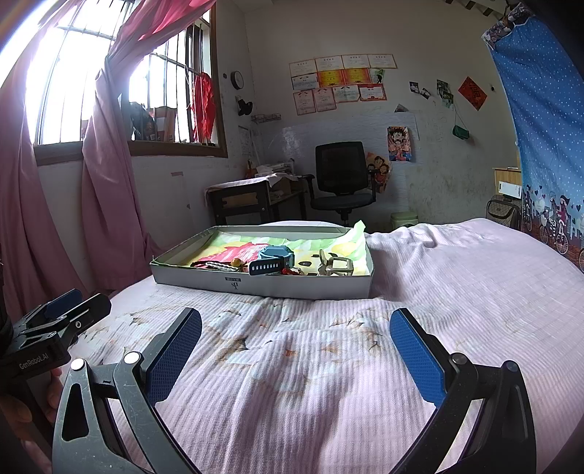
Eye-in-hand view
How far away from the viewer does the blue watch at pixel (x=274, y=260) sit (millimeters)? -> about 284 mm
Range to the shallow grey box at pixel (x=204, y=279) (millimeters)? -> about 301 mm
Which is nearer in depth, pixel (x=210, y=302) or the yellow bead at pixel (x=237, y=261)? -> pixel (x=210, y=302)
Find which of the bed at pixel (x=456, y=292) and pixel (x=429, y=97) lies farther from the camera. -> pixel (x=429, y=97)
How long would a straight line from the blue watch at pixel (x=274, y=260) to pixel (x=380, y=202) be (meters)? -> about 2.109 m
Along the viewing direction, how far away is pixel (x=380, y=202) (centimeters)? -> about 213.2 cm
